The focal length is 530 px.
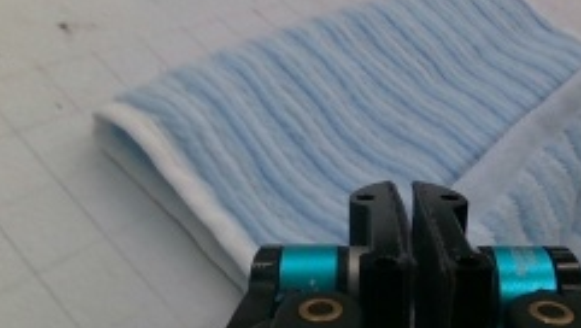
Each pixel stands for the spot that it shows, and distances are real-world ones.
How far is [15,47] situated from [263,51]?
0.087m

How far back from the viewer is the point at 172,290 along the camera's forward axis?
14.4cm

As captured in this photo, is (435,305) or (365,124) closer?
(435,305)

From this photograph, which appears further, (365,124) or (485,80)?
(485,80)

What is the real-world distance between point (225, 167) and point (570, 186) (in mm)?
132

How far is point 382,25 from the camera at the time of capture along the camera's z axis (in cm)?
25.8

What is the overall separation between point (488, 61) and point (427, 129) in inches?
3.13

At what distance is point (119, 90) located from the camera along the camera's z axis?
193 mm

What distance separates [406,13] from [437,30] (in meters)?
0.019

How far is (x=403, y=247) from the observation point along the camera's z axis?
0.272ft

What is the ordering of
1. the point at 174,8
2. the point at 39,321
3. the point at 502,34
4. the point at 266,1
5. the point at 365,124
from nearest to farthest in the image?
the point at 39,321 → the point at 365,124 → the point at 174,8 → the point at 266,1 → the point at 502,34

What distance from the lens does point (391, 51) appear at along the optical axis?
0.249m

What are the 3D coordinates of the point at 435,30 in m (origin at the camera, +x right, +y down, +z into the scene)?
(0.075, -0.069, 0.270)

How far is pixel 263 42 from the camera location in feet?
0.734

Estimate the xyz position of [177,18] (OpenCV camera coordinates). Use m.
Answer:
(-0.047, -0.061, 0.232)

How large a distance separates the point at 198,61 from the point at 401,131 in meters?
0.083

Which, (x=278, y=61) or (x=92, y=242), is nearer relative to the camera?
(x=92, y=242)

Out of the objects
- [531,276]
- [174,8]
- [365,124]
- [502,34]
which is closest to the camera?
[531,276]

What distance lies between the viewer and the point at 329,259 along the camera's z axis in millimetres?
83

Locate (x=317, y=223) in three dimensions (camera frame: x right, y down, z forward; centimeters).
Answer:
(0.9, 1.9, 16.8)

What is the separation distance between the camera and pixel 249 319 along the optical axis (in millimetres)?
76

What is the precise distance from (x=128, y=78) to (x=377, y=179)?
0.316ft

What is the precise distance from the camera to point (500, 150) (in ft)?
0.667
